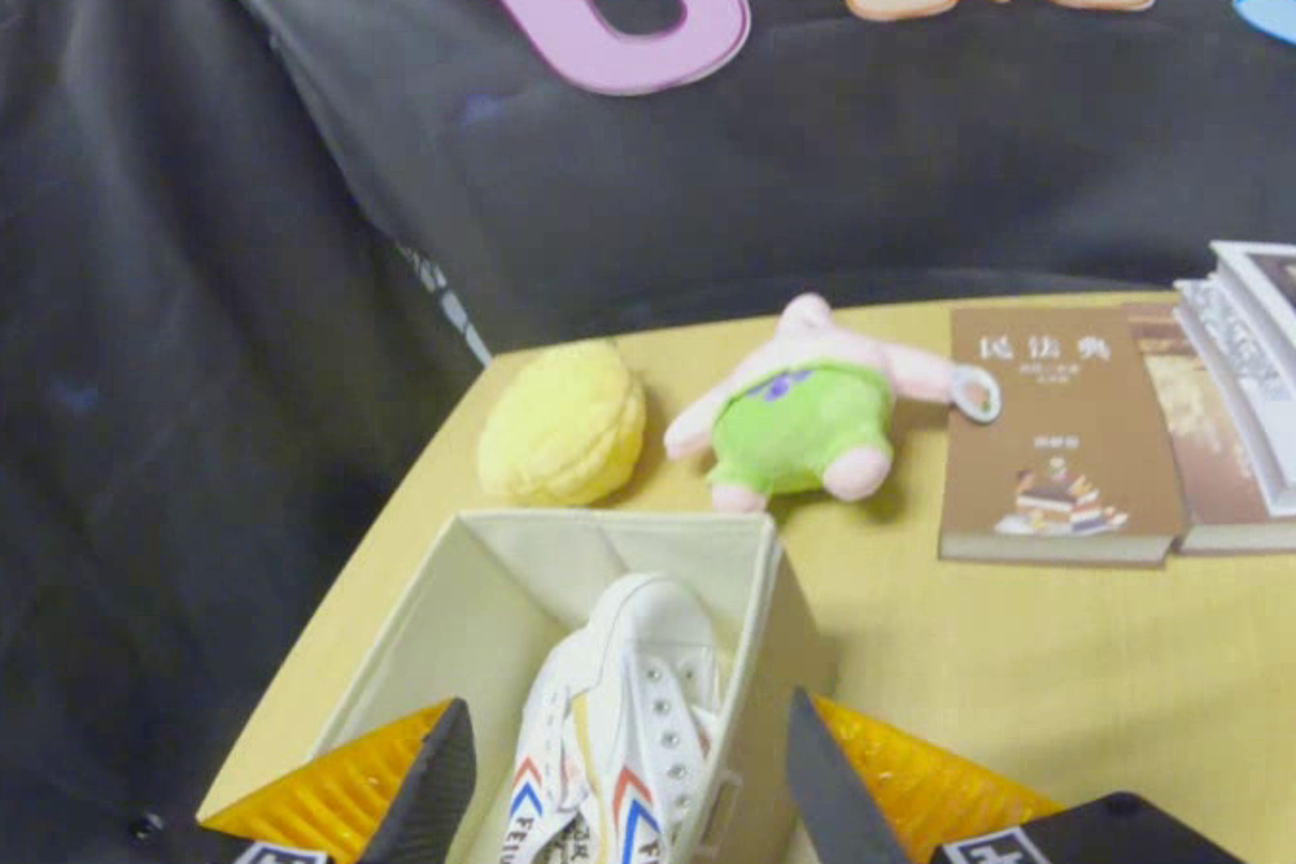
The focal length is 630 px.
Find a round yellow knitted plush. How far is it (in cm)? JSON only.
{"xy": [563, 423], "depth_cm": 53.2}
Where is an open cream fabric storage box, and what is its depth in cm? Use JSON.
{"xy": [496, 611], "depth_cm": 37.3}
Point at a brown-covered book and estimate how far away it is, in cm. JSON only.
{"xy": [1058, 438], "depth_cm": 37.3}
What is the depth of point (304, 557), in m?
0.735
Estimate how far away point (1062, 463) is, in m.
0.358
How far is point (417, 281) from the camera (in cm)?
89.3
